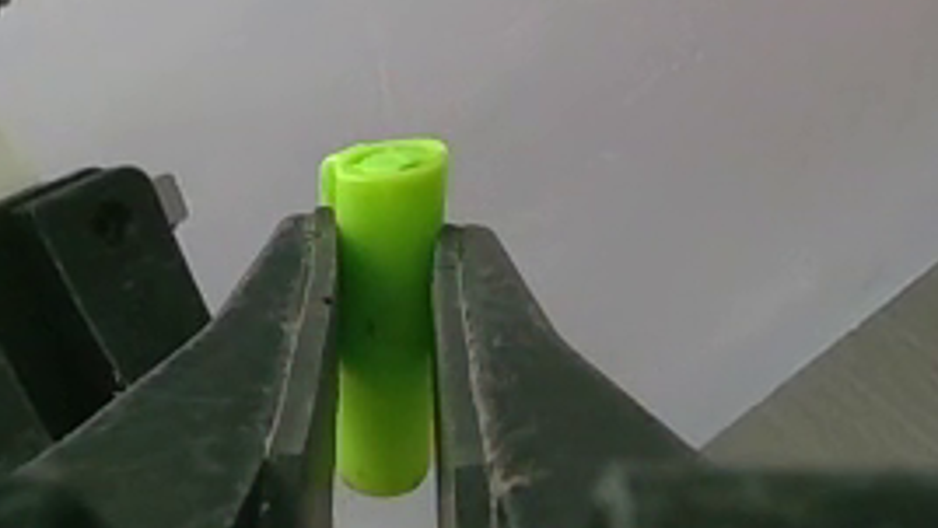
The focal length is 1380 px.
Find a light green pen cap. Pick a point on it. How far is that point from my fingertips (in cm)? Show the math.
Where the fingertips would meet: pixel (387, 250), depth ≈ 14.9 cm
Light green pen cap: pixel (383, 190), depth ≈ 13.8 cm
Ahead = object depth − fingertip depth = 13.8 − 14.9 = -1.1 cm
Right of the fingertips ≈ 0.0 cm
Down from the fingertips ≈ -0.7 cm
Straight-line distance = √(ahead² + right² + down²) = √((-1.1)² + 0.0² + (-0.7)²) = 1.3 cm
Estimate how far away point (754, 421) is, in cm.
77.8
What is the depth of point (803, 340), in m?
0.851
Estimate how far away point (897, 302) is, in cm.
78.7
